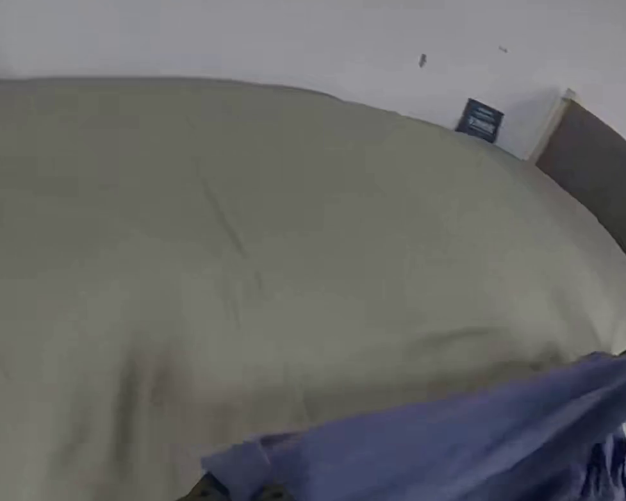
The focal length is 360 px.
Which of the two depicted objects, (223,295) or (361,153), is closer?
(223,295)

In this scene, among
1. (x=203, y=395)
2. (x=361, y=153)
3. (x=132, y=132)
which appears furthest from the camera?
(x=361, y=153)

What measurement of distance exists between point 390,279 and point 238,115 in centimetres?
47.4

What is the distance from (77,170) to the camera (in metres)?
0.428

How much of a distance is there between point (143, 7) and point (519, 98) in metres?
1.253

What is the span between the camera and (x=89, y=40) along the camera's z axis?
2.585 ft

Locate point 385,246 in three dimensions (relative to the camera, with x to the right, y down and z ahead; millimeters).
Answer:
(96, -6, 483)

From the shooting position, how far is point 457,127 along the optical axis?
1236mm

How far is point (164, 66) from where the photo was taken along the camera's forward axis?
0.907 metres

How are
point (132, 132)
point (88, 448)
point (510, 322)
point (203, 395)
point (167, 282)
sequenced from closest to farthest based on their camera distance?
point (88, 448) < point (203, 395) < point (167, 282) < point (510, 322) < point (132, 132)

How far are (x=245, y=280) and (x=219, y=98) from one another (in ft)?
1.897

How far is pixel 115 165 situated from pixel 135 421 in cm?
37.3

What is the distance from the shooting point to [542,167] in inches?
48.61

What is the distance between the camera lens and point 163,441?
221mm

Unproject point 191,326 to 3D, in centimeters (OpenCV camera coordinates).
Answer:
(-10.6, 6.6, 30.1)

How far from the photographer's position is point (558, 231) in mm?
797

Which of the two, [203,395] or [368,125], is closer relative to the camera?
[203,395]

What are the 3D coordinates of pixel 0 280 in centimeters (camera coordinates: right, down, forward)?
(-30.4, 1.6, 26.8)

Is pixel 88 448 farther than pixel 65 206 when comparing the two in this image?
No

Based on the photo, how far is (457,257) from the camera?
0.528 meters

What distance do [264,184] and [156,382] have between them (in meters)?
0.329

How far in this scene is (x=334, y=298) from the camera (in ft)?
1.249

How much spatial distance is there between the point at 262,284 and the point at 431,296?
21.2 cm
